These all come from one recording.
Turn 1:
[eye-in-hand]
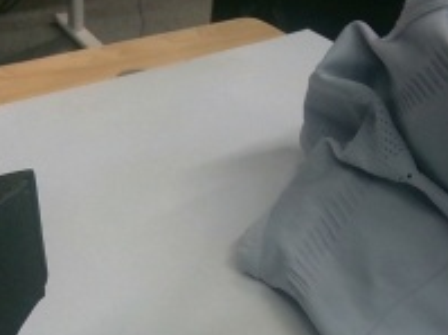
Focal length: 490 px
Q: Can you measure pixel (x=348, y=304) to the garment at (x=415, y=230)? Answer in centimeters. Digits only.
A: 5.8
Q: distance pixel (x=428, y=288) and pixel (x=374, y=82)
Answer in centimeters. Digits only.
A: 12.1
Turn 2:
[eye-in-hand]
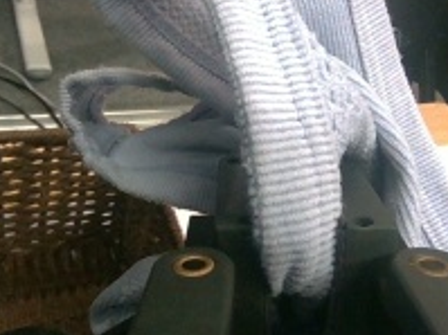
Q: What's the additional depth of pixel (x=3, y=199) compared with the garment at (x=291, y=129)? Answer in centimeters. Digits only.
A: 22.2
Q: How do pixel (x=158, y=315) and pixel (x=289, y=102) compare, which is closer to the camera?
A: pixel (x=158, y=315)
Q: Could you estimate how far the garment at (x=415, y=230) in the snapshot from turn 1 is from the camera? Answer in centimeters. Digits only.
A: 27.8
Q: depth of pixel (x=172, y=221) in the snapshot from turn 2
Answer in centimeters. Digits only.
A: 26.3
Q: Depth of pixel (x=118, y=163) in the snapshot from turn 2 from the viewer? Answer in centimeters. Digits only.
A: 13.3
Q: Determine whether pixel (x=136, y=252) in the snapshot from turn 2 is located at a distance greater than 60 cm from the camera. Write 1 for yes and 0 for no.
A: 0
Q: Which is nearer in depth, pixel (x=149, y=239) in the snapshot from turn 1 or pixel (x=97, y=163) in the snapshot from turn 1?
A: pixel (x=149, y=239) in the snapshot from turn 1
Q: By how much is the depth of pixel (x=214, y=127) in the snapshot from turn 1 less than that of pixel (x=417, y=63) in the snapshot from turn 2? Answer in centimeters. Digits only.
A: 111.6
